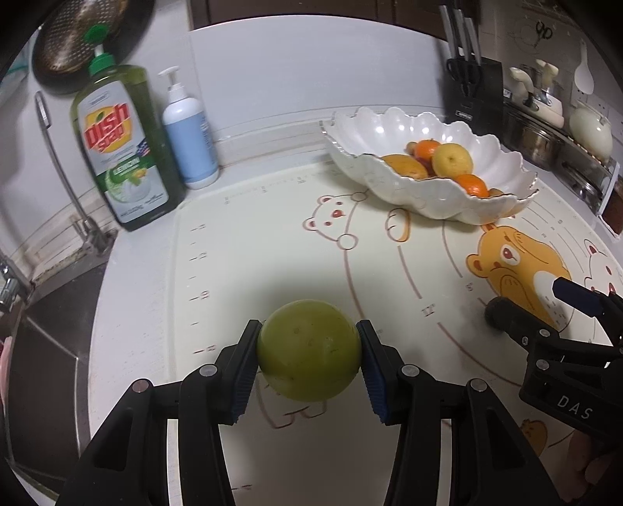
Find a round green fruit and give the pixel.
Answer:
[308, 350]

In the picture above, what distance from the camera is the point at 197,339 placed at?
159 millimetres

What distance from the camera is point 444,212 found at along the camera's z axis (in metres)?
0.183

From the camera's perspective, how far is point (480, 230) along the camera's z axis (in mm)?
214

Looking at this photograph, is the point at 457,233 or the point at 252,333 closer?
the point at 252,333

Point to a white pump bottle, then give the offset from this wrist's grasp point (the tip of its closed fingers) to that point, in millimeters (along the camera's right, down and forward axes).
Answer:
[190,144], offset (-157, -194, 130)

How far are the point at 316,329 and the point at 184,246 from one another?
199mm

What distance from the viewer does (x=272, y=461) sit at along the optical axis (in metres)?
0.102

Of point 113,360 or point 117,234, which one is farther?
point 117,234

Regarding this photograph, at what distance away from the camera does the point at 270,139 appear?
1.173 ft

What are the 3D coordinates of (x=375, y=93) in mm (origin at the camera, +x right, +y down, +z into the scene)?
(130, -332, 365)

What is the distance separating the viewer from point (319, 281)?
0.187 meters

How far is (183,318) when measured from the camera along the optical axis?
17.1cm

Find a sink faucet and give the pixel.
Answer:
(62, 171)

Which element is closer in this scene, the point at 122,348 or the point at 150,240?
the point at 122,348

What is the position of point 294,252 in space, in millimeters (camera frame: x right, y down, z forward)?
(-12, -11, 211)

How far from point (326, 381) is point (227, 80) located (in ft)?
1.304

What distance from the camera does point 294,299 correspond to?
0.584 ft

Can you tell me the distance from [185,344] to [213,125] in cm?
33.0

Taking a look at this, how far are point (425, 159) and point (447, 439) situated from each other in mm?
312

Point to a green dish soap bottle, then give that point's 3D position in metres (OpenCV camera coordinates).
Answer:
(121, 144), at (-0.214, -0.137, 0.185)
